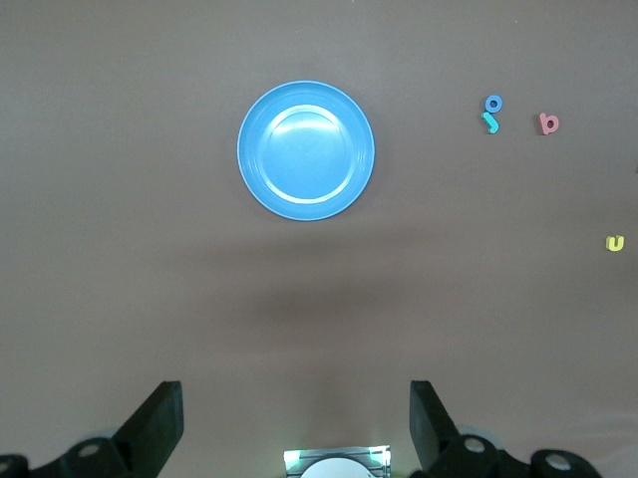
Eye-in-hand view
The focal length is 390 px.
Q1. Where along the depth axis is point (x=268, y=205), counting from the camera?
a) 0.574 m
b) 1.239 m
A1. a)

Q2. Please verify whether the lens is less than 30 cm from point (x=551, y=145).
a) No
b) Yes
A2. a)

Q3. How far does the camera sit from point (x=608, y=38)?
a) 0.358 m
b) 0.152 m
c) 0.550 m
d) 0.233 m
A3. c)

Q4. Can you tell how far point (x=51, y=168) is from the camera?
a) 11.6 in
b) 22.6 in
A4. b)

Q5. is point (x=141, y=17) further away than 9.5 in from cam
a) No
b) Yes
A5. b)

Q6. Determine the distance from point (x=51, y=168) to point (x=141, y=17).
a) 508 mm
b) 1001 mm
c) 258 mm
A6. c)

